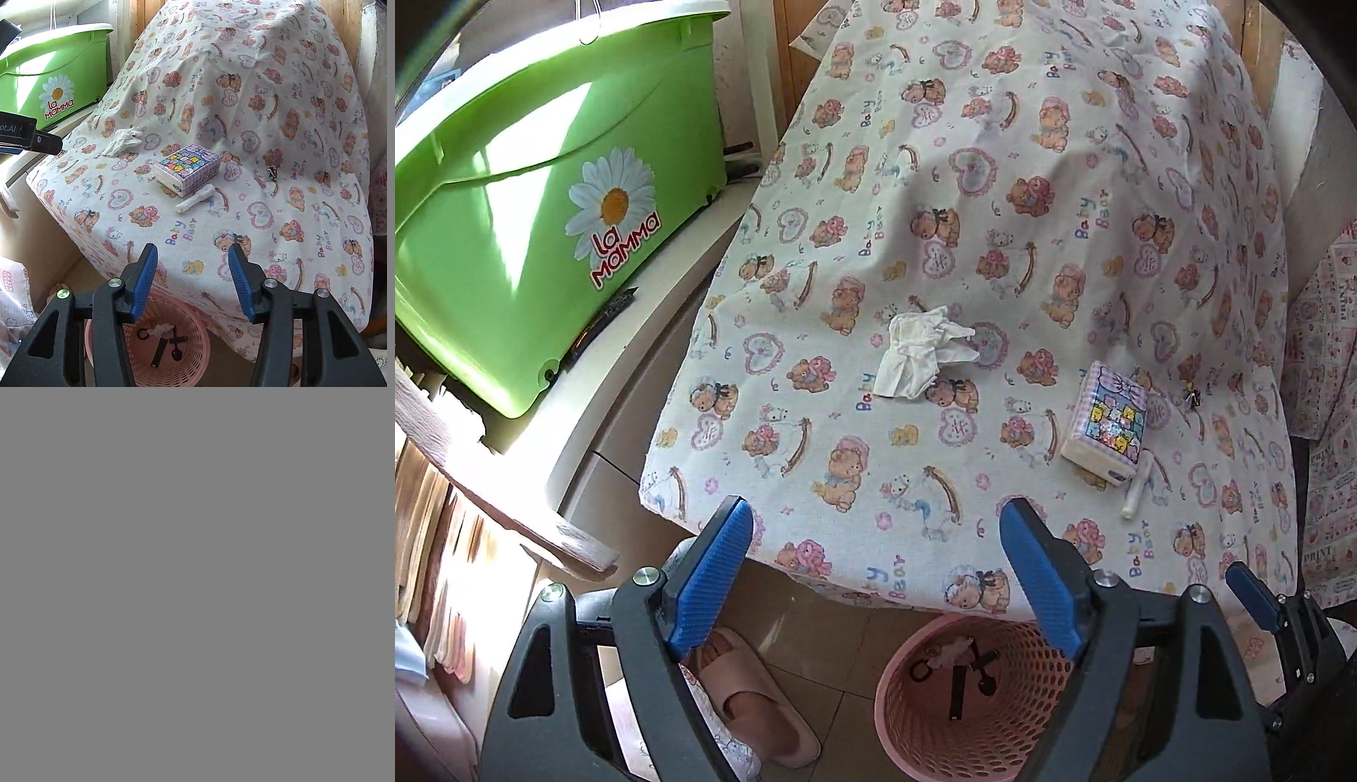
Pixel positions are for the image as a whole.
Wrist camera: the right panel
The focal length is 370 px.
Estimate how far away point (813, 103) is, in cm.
26.3
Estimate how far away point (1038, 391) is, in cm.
25.1
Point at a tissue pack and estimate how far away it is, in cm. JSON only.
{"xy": [1108, 430], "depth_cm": 19.9}
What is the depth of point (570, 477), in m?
0.217
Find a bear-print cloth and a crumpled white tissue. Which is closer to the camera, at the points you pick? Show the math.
Bear-print cloth: pixel (996, 199), depth ≈ 21.5 cm
Crumpled white tissue: pixel (920, 362), depth ≈ 24.5 cm
Comparison: 21.5 < 24.5
Closer: bear-print cloth
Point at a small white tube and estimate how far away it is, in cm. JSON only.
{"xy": [1136, 495], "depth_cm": 19.5}
